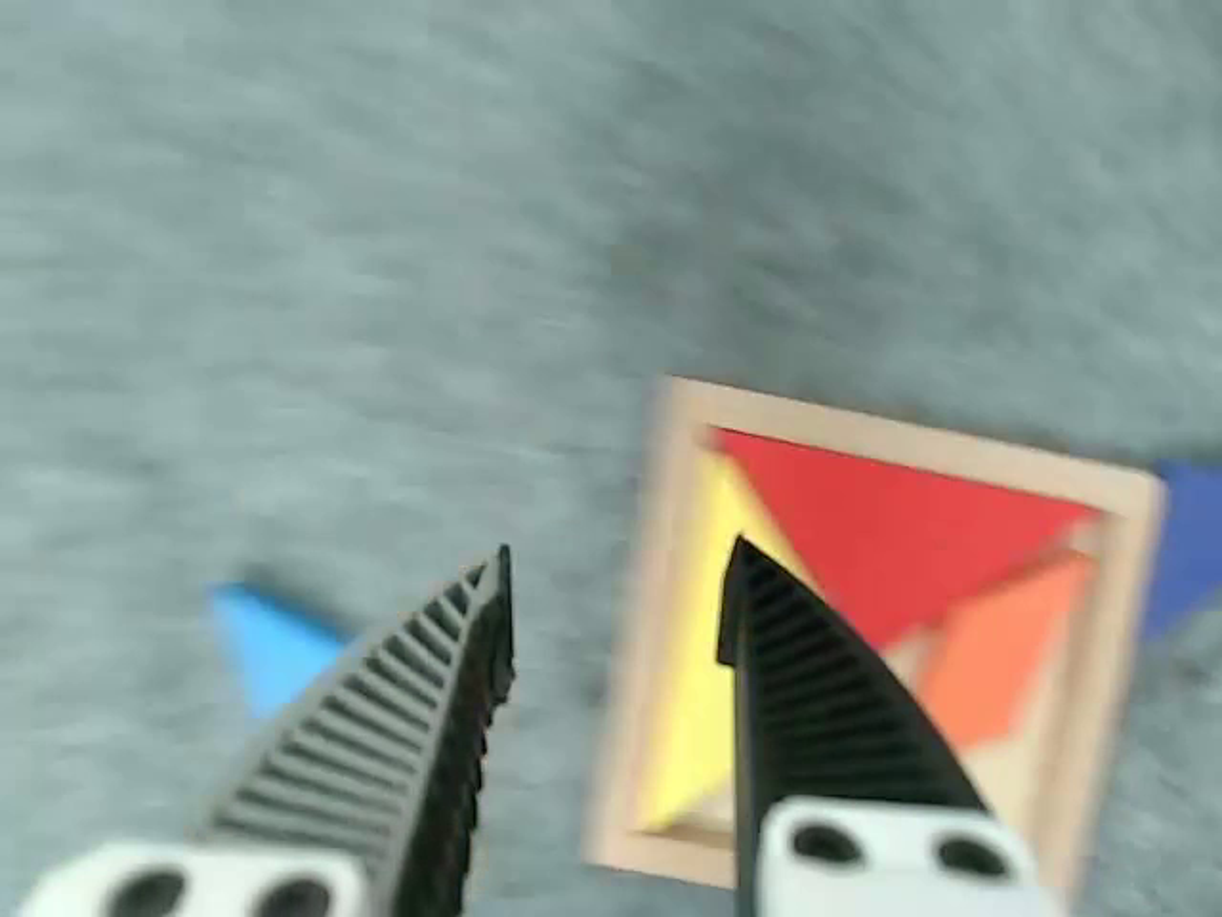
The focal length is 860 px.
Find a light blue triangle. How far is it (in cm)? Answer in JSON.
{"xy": [281, 650], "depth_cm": 19.3}
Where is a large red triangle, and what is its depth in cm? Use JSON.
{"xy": [898, 543], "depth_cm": 18.3}
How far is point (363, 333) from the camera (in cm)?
19.1
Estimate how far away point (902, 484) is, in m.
0.18
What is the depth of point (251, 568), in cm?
19.9
